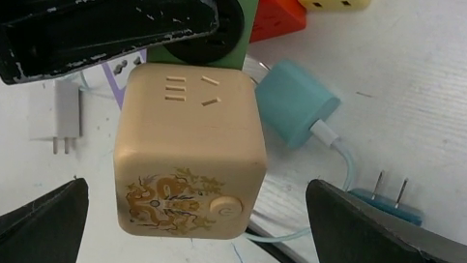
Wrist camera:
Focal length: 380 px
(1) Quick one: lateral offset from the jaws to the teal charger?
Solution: 0.058 metres to the right.
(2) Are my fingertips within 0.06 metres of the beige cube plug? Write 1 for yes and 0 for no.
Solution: 1
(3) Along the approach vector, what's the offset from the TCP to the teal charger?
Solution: 0.089 metres.
